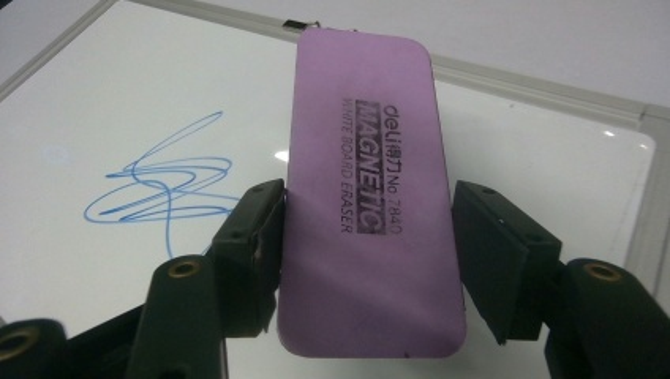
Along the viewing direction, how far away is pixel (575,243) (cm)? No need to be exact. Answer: 14
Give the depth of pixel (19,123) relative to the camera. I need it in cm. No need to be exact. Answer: 26
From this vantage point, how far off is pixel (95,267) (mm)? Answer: 188
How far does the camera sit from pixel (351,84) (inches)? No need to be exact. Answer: 5
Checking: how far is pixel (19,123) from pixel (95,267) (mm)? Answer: 165
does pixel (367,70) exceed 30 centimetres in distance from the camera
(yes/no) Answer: No
